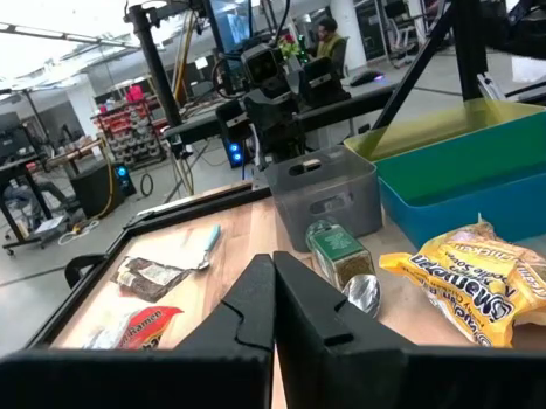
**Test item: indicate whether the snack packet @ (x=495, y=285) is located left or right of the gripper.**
I'd say right.

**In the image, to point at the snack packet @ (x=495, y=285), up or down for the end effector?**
Shift down.

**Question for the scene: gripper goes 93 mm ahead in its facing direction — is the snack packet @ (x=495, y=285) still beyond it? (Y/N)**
Y

